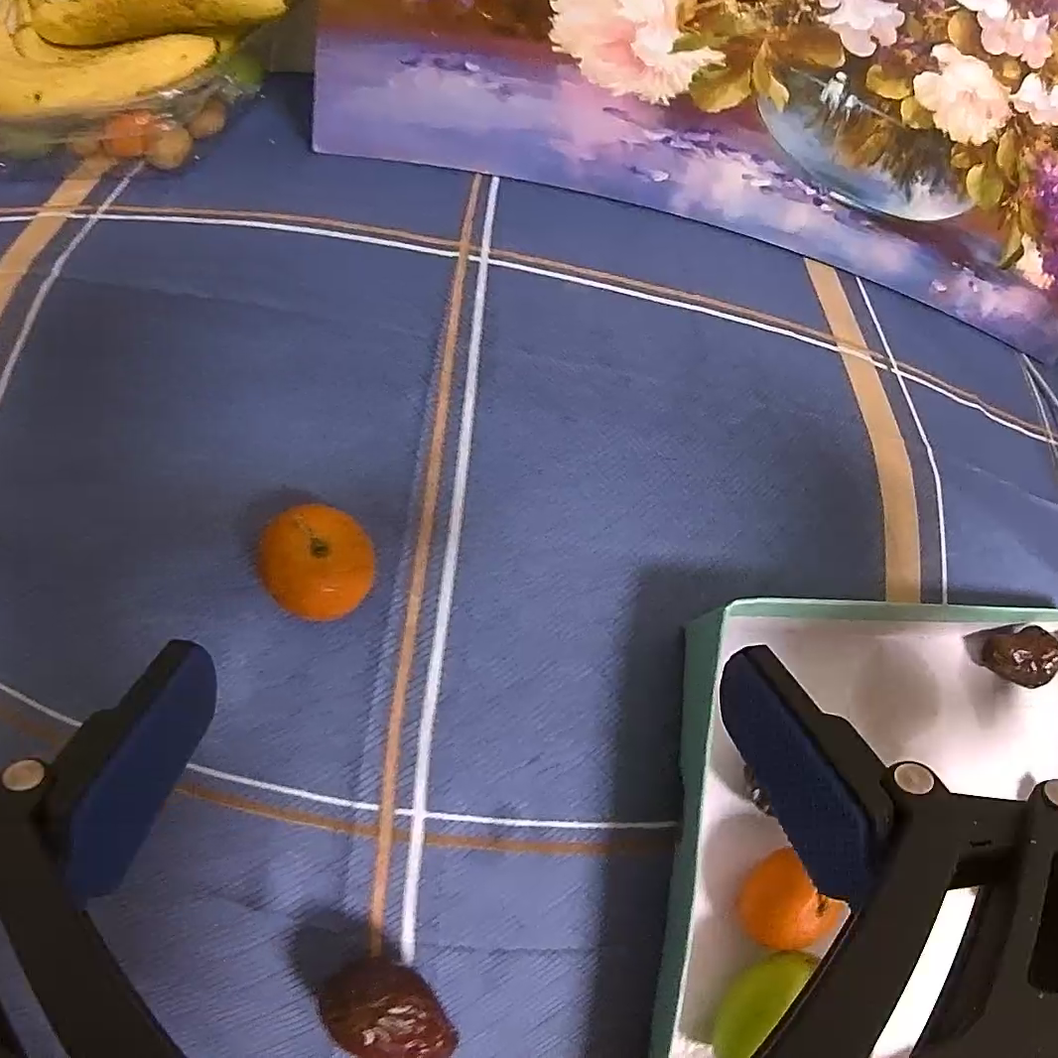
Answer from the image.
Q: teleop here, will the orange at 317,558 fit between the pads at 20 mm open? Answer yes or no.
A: No.
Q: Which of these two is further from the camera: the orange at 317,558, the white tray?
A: The white tray.
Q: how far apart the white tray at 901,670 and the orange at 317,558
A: Around 238 mm.
